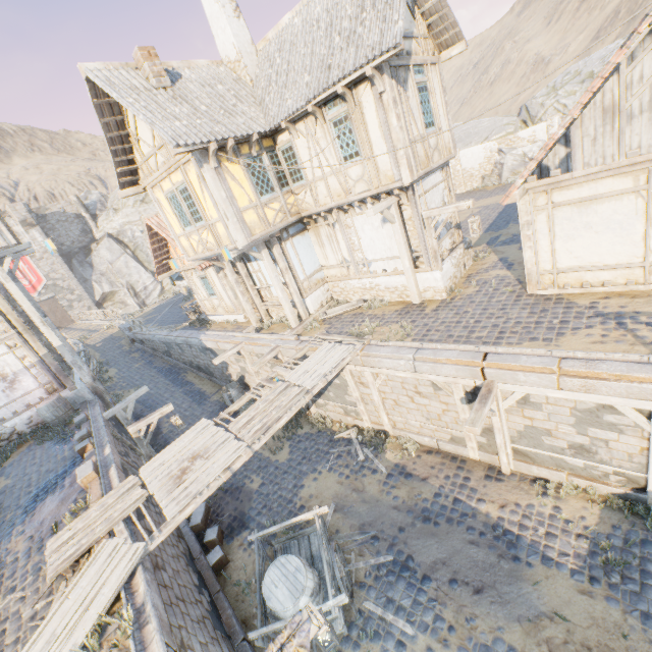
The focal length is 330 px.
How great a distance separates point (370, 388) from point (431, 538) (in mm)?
4173

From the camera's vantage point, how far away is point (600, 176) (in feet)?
23.9

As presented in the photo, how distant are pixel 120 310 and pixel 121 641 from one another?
158 feet

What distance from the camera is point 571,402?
22.2 ft

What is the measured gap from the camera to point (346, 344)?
10.5 metres

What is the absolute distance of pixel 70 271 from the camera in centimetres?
4191

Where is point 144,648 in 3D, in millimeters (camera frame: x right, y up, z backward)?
(-2680, -4752, -4805)

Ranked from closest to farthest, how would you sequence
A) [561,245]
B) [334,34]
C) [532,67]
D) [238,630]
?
[238,630] < [561,245] < [334,34] < [532,67]

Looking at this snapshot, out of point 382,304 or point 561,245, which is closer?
point 561,245

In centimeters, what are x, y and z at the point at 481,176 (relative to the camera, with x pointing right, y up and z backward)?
(1205, 1157, -2528)

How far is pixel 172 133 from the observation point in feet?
29.0

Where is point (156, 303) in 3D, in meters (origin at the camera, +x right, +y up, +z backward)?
(-17.12, 2.31, -32.91)

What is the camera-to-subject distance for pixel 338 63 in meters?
8.84

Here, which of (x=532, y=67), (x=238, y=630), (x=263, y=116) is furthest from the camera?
(x=532, y=67)

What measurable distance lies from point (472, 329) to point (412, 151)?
17.7 ft

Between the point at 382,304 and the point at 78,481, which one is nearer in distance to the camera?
the point at 78,481

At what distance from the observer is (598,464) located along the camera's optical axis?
712cm

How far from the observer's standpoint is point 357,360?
10.0m

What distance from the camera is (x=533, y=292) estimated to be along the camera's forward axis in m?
9.48

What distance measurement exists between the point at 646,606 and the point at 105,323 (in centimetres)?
3844

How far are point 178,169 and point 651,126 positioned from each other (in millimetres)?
11852

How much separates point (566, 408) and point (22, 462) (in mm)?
17119
